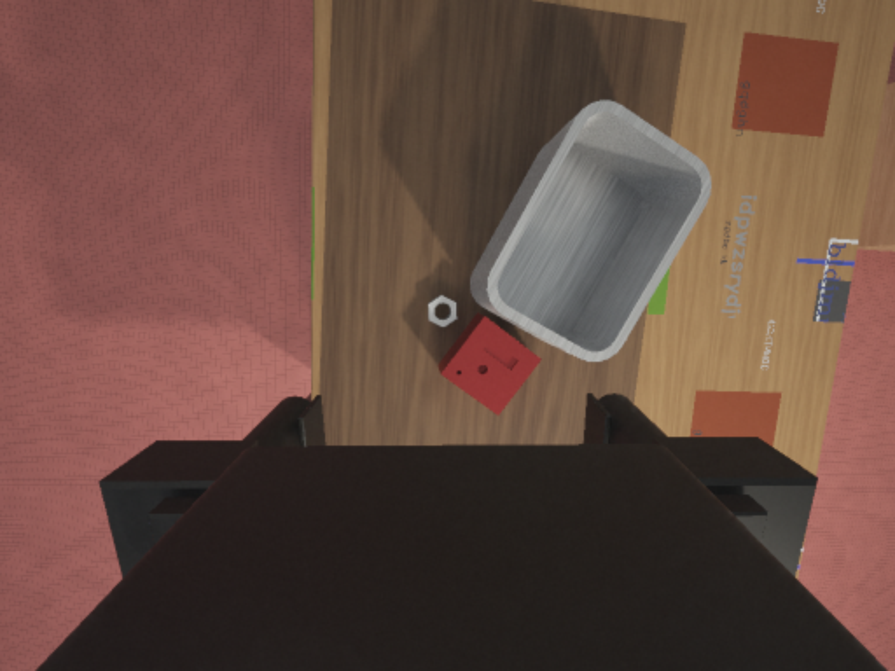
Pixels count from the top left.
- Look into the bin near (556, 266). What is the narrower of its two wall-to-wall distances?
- 10.6 cm.
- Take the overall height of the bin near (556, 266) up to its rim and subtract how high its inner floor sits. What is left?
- 8.1 cm.
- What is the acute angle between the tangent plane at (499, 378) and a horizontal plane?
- 1°.
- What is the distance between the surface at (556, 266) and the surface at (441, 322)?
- 12.3 cm.
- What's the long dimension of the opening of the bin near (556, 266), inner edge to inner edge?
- 16.0 cm.
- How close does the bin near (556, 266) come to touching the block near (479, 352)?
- 0.7 cm.
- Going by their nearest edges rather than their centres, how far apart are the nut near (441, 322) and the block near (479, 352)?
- 1.5 cm.
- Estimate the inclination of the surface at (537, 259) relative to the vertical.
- 90°.
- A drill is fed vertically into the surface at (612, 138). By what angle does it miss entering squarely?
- 90°.
